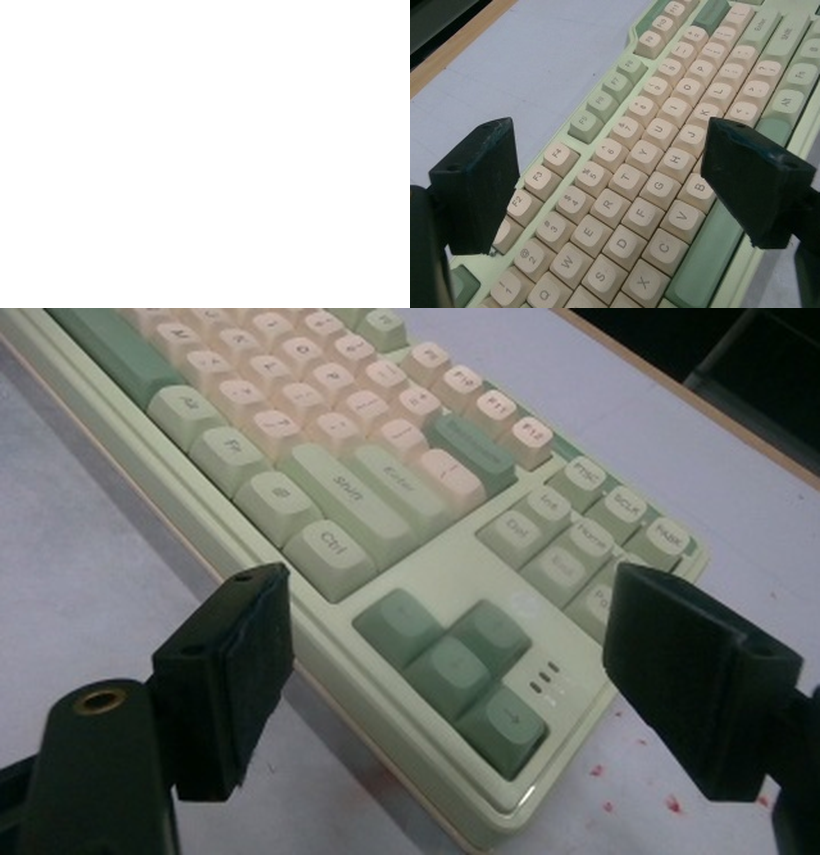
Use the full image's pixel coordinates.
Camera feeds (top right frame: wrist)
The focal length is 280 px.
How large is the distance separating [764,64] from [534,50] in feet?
0.76

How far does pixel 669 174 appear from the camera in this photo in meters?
0.16

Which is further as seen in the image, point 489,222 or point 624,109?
point 624,109

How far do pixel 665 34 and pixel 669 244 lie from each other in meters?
0.16

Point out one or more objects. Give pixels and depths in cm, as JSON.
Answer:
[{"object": "keyboard", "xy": [657, 122], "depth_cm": 17.8}]

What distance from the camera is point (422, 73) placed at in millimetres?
371

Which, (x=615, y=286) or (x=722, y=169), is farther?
(x=615, y=286)

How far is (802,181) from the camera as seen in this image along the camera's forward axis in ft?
0.24

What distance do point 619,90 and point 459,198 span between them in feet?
0.47

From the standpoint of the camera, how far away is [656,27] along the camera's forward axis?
21.7cm

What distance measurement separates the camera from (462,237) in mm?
74

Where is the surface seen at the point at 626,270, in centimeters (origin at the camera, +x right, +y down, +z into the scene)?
(0.5, 5.8, 14.0)

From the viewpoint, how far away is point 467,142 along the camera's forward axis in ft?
0.27

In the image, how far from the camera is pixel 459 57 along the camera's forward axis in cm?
33.9

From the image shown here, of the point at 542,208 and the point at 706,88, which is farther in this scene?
the point at 706,88

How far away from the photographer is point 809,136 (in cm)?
16.4

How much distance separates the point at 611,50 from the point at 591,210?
180mm

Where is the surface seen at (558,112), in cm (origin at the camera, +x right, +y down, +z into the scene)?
(-5.1, -3.7, 24.8)
